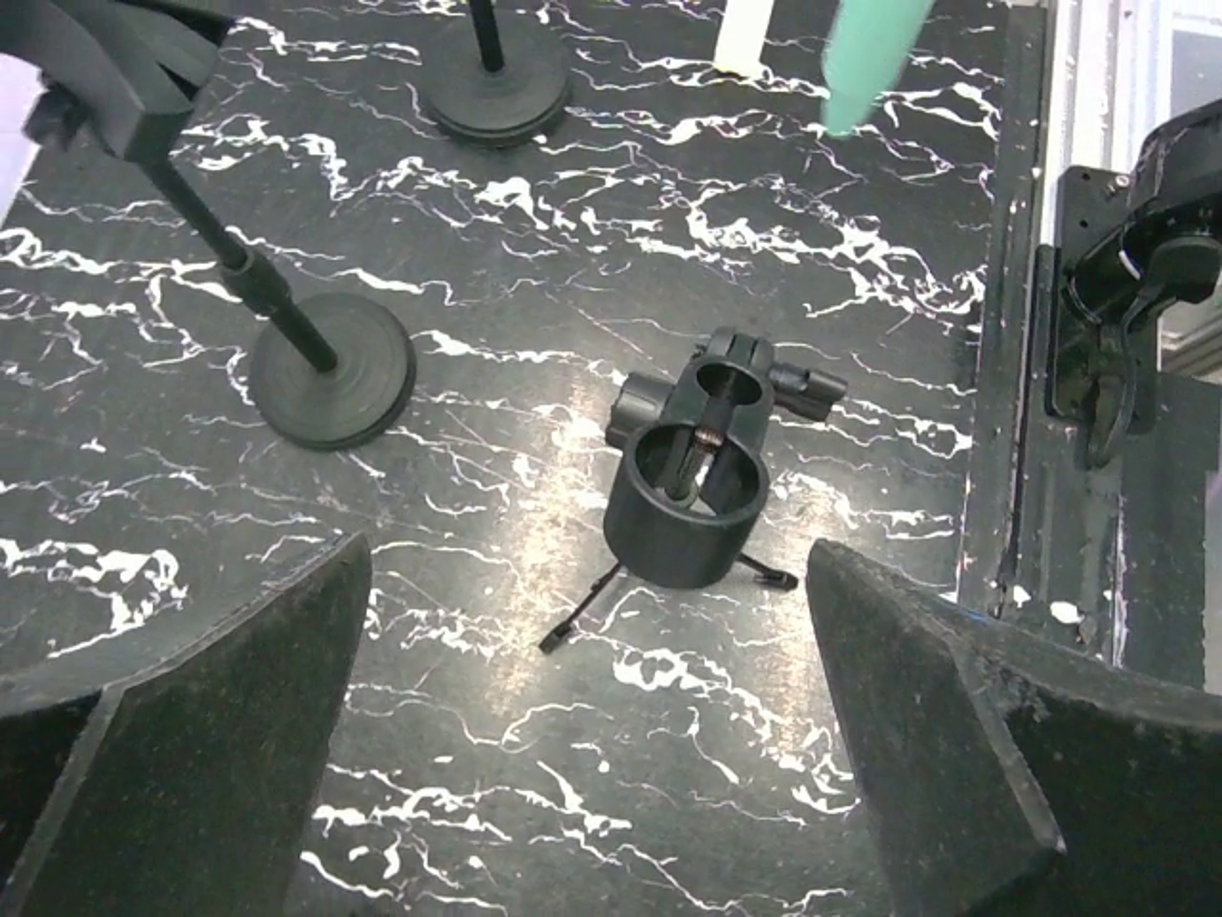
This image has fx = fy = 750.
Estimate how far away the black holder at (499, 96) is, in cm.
57.7
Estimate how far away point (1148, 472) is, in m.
0.492
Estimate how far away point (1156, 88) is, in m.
0.574
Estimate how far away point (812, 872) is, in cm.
42.9
